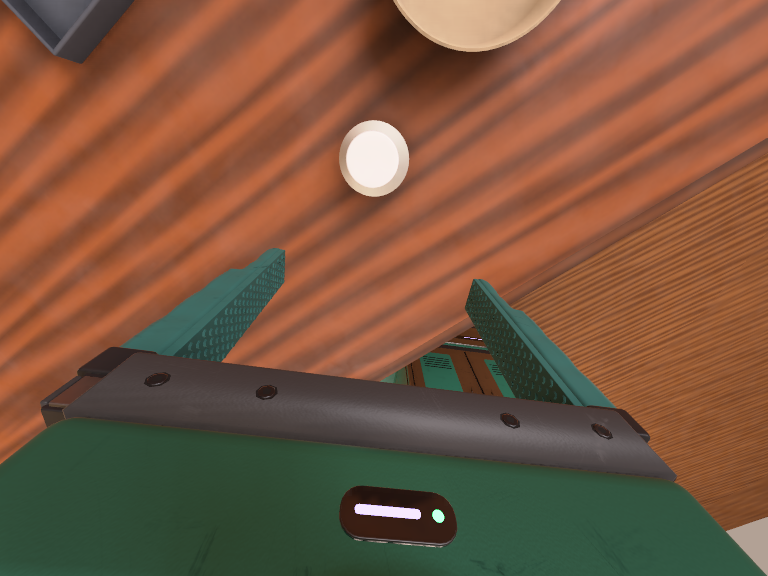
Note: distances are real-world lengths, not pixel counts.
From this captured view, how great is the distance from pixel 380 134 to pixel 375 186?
0.029m

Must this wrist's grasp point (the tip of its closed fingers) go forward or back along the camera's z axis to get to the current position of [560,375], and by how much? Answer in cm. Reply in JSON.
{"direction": "back", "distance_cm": 9.5}

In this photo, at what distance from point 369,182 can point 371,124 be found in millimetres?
61

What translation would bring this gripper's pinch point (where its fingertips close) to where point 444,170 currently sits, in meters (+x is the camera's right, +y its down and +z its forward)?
(0.057, -0.098, 0.056)

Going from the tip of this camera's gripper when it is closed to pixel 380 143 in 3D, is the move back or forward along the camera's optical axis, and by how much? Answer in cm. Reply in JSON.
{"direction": "back", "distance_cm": 3.4}

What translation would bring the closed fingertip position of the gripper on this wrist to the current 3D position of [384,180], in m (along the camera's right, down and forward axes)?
(0.004, -0.060, -0.026)

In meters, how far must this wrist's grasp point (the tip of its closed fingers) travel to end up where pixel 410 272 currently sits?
0.099

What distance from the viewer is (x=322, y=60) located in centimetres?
23.2

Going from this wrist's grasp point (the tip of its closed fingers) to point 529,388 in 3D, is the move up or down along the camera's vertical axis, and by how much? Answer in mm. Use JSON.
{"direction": "down", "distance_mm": 48}

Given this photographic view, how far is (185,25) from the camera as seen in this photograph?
0.729ft

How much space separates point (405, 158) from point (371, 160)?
55 mm

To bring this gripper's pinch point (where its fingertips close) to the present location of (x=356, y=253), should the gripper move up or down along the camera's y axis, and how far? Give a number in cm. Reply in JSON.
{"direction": "up", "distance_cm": 2.8}

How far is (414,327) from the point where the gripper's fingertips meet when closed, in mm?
133

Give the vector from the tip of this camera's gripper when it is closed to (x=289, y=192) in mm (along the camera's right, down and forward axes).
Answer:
(-82, -81, 61)

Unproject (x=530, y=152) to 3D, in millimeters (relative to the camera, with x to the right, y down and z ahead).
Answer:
(127, -118, 259)

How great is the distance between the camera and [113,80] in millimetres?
235

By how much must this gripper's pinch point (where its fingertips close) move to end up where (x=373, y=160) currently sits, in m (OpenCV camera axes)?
(-0.003, -0.070, -0.031)

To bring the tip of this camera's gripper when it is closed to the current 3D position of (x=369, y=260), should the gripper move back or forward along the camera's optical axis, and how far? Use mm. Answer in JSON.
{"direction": "forward", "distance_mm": 88}

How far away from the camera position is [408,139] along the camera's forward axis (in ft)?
0.834

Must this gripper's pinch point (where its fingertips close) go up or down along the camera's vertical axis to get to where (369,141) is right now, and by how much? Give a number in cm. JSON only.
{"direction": "up", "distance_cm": 8.0}
